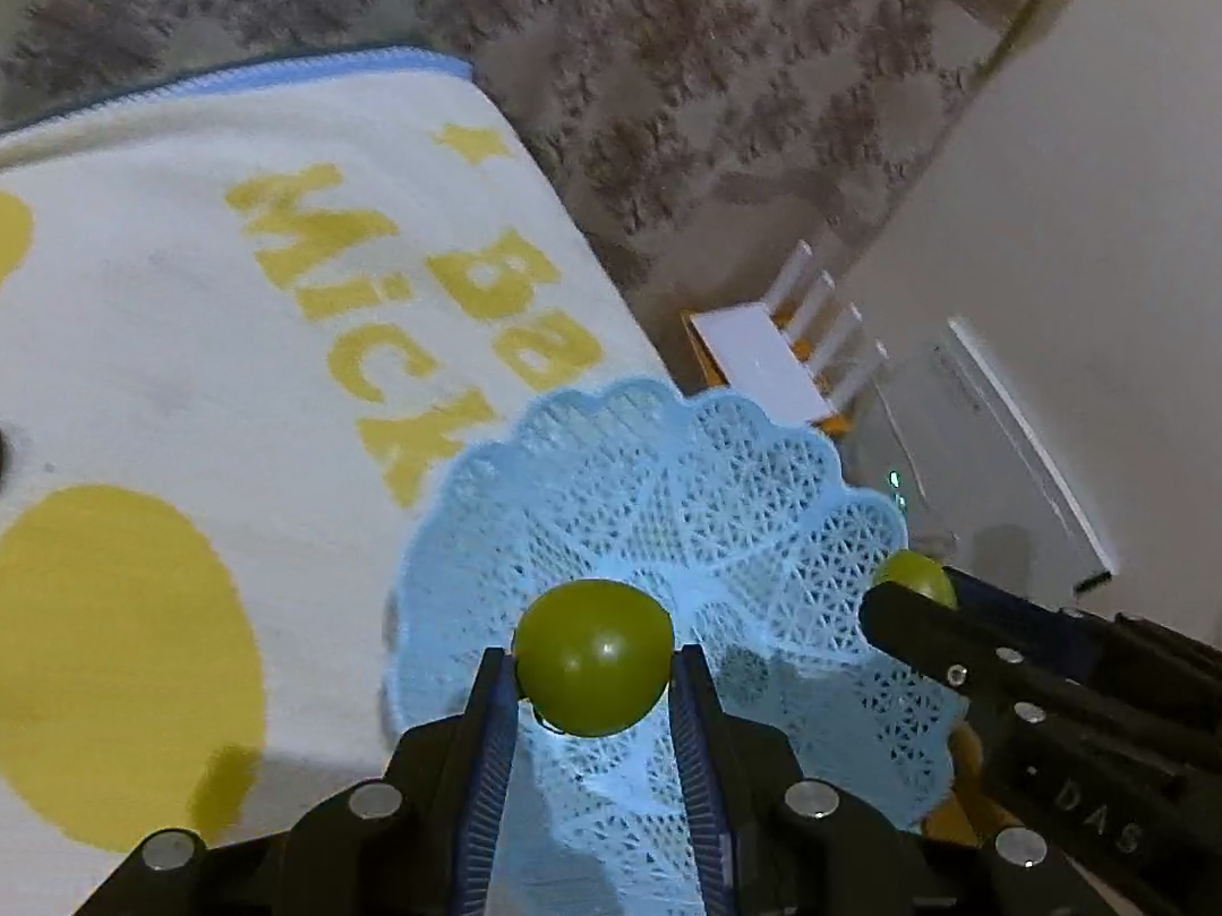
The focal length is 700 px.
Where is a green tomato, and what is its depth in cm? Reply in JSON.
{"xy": [596, 644], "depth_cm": 12.0}
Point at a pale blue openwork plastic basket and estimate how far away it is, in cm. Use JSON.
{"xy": [697, 502], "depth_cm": 29.6}
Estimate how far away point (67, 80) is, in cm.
33.9
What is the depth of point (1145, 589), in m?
0.699
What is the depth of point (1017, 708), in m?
0.112
